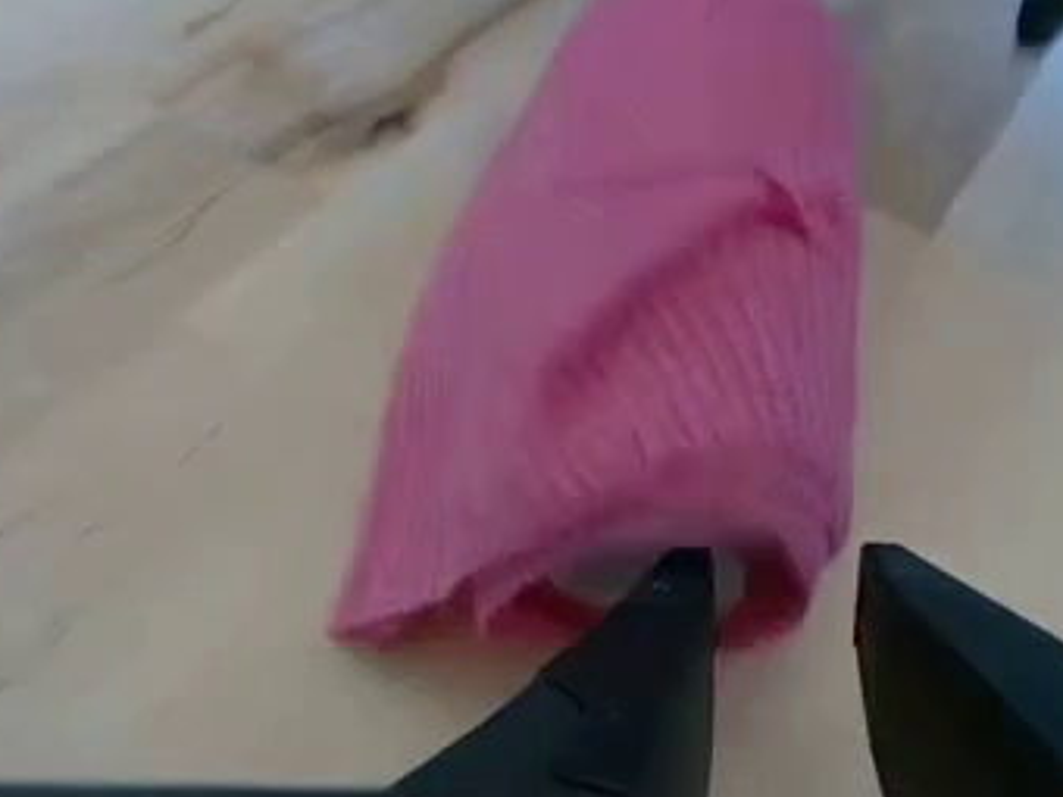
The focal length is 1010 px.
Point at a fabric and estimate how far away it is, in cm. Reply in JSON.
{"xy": [623, 398], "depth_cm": 10.2}
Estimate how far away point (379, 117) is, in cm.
18.4
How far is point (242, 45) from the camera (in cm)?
19.1
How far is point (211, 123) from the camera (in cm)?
17.7
